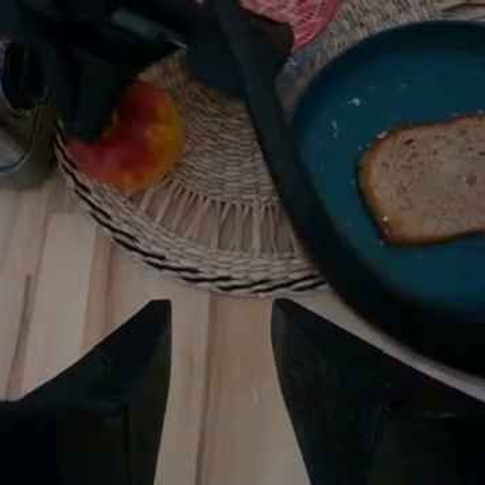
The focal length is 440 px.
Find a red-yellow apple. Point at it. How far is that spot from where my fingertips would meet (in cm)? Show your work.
Where the fingertips would meet: pixel (229, 323), depth ≈ 11.0 cm
Red-yellow apple: pixel (128, 138), depth ≈ 26.5 cm
Forward = object depth - fingertip depth = 26.5 - 11.0 = 15.5 cm
Right of the fingertips ≈ -4.6 cm
Down from the fingertips ≈ -8.5 cm
Total distance = sqrt(forward^2 + right^2 + down^2) = sqrt(15.5^2 + (-4.6)^2 + (-8.5)^2) = 18.3 cm
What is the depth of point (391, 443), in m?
0.057
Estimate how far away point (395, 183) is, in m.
0.291
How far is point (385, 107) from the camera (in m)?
0.309
